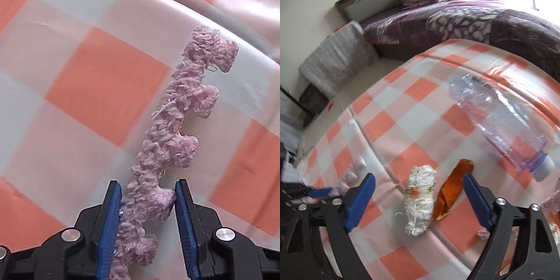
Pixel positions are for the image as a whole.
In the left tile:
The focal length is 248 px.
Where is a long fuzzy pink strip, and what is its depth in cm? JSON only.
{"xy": [177, 120], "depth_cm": 11.6}
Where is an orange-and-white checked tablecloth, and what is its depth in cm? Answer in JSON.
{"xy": [81, 88], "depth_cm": 13.7}
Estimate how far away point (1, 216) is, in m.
0.127
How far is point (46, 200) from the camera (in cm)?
12.9
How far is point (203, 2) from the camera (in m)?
0.146
